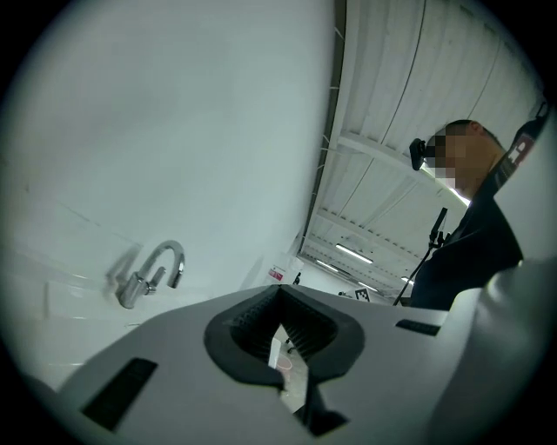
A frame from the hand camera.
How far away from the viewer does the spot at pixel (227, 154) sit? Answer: 448 millimetres
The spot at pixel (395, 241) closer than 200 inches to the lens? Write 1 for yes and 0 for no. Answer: 1
